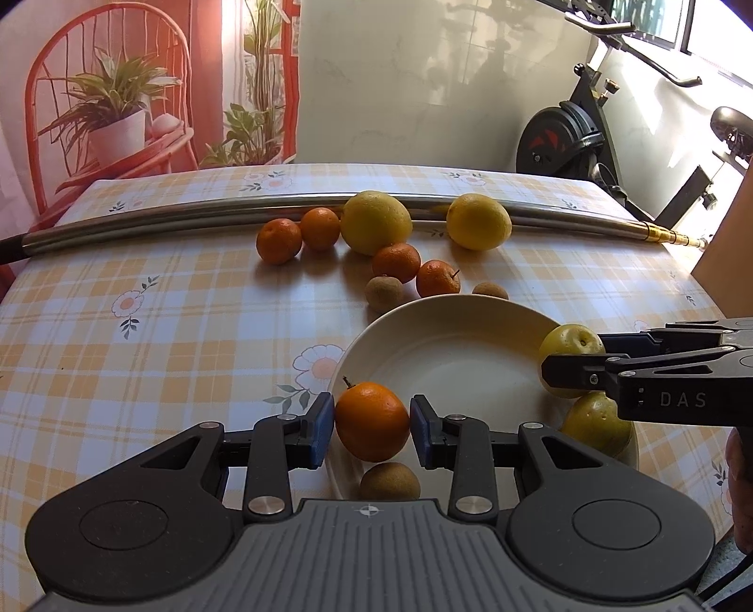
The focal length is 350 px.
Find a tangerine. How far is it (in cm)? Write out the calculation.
Pixel: (372, 422)
Edge pixels: (367, 461), (376, 383)
Size in pixels = sqrt((376 - 367)^2 + (461 - 383)^2) = 79 px
Actual size: about 3.5 cm
Distance from the camera = focal length * actual size / size in pixels = 350 * 3.5 / 79 = 15.5 cm
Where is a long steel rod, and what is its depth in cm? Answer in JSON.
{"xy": [254, 209], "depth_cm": 31.0}
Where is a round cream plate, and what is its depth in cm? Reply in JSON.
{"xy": [466, 351], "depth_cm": 23.6}
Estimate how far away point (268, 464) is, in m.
0.076
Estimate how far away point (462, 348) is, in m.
0.236
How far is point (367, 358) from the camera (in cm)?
20.7
